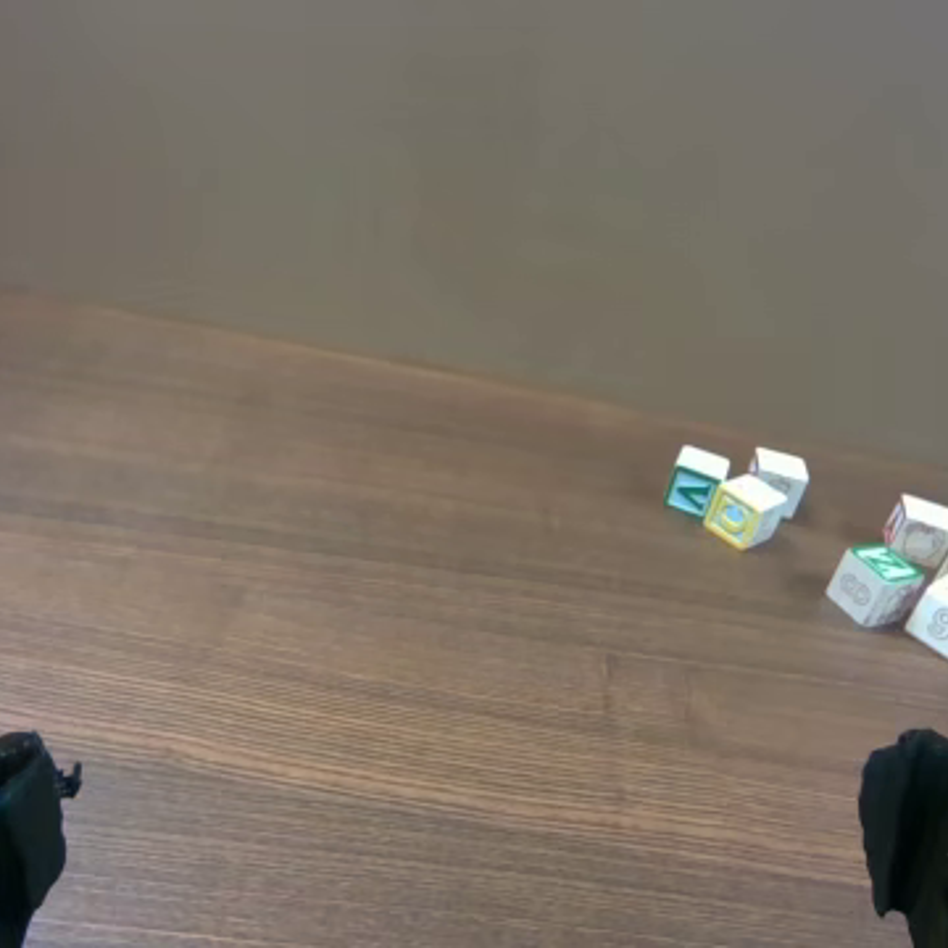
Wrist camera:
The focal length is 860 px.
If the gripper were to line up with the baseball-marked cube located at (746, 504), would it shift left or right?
right
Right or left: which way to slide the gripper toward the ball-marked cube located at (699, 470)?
right
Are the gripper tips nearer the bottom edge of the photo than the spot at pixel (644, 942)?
no
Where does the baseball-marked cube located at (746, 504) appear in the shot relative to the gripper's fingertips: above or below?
above
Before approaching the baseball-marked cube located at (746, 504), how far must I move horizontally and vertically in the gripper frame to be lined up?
right by 15.2 centimetres, then down by 15.4 centimetres
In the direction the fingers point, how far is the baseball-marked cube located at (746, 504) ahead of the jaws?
approx. 35.7 centimetres
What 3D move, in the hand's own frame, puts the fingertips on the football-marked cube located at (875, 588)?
right by 20.5 centimetres, then down by 17.3 centimetres, then forward by 29.9 centimetres
